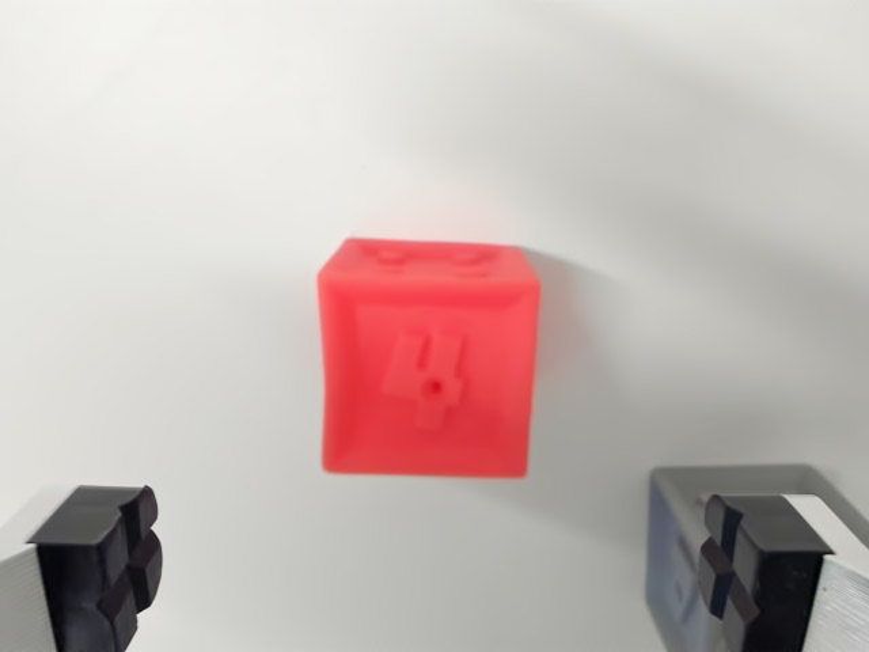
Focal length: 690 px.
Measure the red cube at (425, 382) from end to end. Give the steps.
Physical size: about 6.6 cm
Endpoints: (422, 473), (431, 244)
Size in the image = sqrt((431 - 422)^2 + (473 - 244)^2) = 229 px
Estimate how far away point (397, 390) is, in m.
0.174
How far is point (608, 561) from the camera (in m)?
0.245
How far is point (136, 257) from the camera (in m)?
0.214
